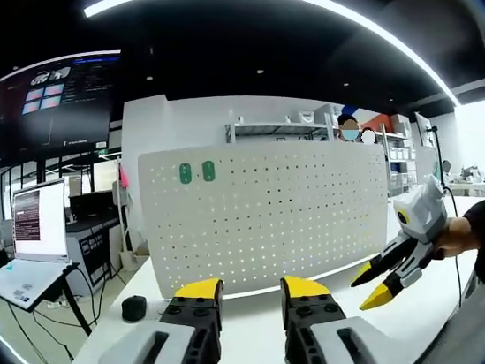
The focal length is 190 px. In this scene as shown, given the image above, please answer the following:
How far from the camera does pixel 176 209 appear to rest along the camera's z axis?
1.290 ft

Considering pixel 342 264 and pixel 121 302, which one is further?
pixel 342 264

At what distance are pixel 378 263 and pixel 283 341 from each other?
209mm

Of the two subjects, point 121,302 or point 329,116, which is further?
point 329,116

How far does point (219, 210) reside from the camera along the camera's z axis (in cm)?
40.6

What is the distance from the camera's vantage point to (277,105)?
124.76 inches

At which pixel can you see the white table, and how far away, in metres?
(256, 345), 0.233 metres

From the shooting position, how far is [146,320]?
0.294 metres

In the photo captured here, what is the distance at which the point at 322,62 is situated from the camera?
7.168 ft

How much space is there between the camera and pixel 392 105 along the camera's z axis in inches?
124.78

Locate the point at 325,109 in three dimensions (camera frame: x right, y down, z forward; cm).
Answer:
(135.9, -122.4, 271.9)

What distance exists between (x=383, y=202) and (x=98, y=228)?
8.252 feet

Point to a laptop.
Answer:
(35, 238)

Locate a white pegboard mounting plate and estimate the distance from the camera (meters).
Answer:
(265,212), 0.421 meters

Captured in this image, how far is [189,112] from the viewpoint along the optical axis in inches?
113.28

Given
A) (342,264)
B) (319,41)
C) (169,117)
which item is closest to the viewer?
(342,264)

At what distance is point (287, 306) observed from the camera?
2.88 inches

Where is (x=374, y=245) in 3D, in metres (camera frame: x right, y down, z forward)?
(0.428, 0.202, 0.473)

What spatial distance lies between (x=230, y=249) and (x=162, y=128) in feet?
9.240

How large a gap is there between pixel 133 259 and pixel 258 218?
2.473 meters
